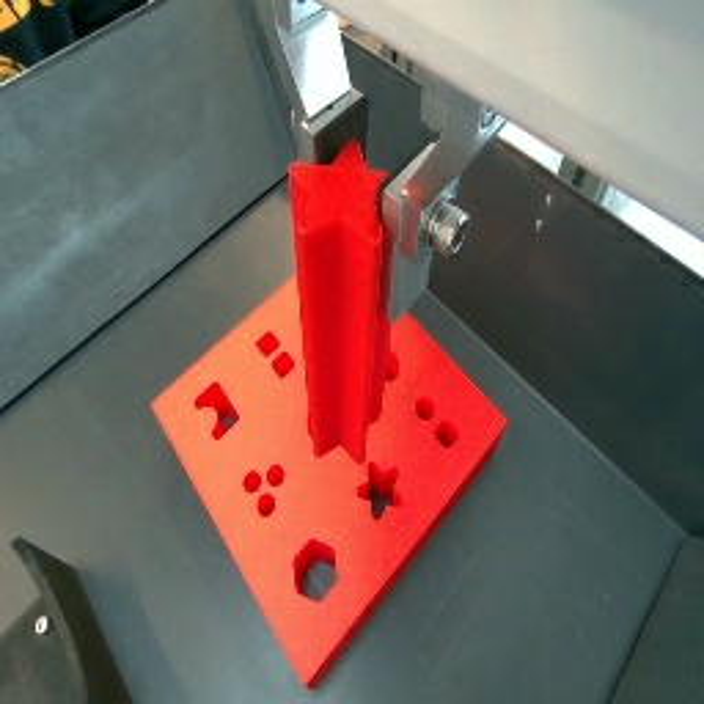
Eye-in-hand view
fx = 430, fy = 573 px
Distance of point (284,306) from the lens? It's roughly 17.2 inches from the lens.
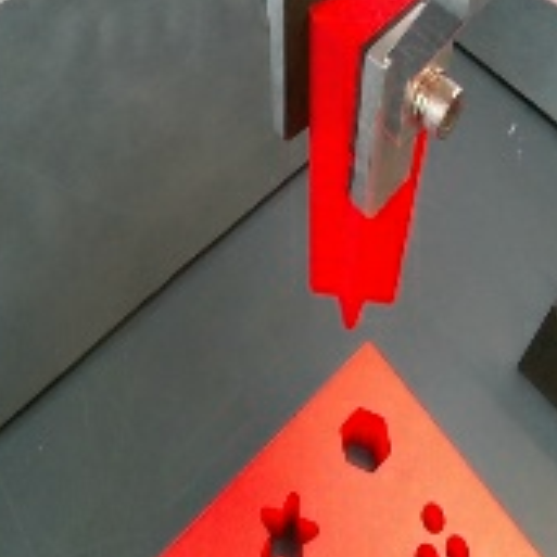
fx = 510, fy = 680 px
Distance of point (552,245) from the lens? It's roughly 19.0 inches from the lens.
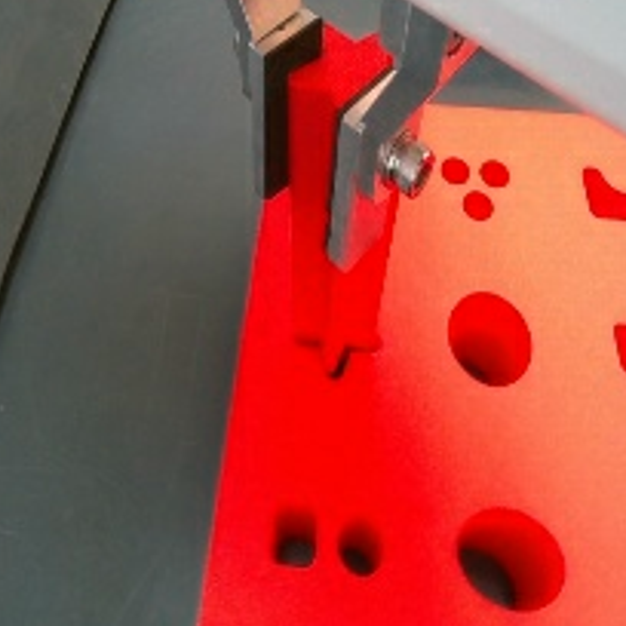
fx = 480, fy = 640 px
Distance of point (434,464) from the lens? It's roughly 7.5 inches from the lens.
